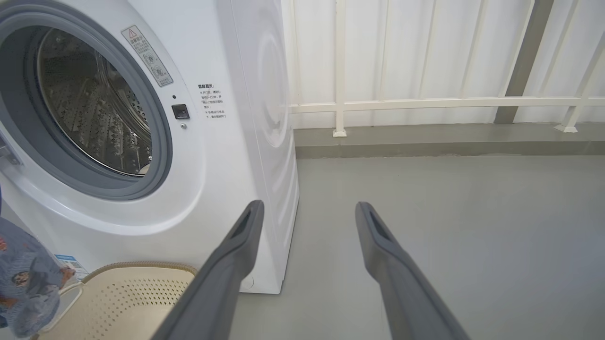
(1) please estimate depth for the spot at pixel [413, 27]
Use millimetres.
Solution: 917 mm.
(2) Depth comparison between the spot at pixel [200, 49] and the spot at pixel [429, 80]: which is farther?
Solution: The spot at pixel [429, 80].
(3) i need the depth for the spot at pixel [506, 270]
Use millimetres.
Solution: 523 mm.
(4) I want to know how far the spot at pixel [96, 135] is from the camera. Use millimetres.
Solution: 490 mm.
